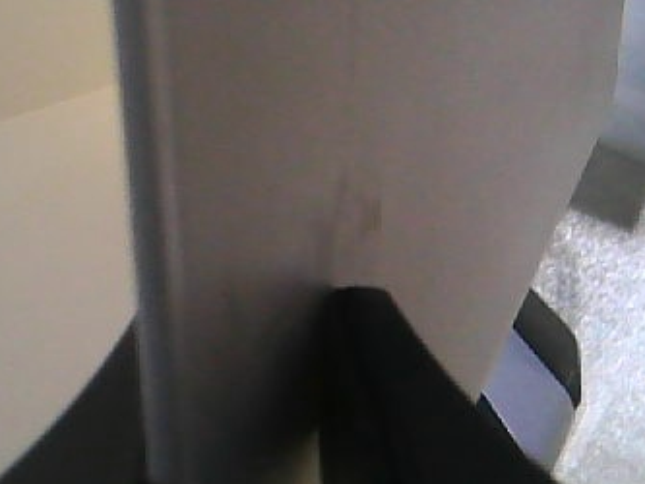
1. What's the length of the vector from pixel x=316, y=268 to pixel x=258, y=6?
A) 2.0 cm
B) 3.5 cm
B)
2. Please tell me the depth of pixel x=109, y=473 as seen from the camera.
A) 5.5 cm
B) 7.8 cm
B)
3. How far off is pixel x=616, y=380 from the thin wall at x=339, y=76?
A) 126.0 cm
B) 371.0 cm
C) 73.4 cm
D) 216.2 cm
C)
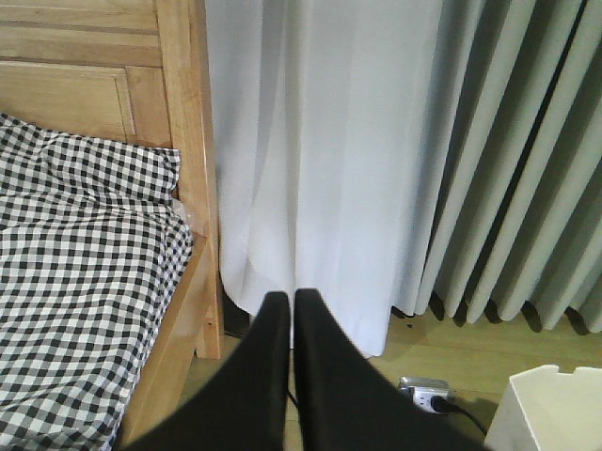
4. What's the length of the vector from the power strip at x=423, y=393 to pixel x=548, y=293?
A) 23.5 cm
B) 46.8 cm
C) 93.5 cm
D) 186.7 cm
B)
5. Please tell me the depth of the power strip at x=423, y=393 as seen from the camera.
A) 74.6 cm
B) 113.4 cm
B)
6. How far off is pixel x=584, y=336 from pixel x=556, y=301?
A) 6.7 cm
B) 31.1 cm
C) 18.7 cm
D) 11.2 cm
C)
